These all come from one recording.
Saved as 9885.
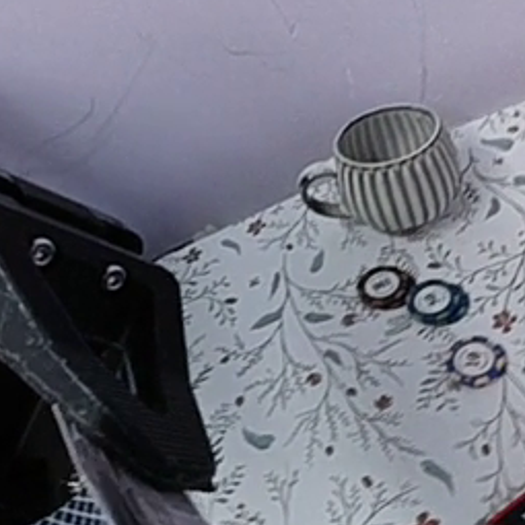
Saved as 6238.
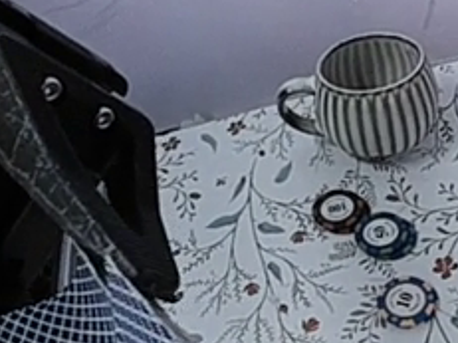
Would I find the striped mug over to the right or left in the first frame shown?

right

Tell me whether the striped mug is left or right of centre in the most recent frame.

right

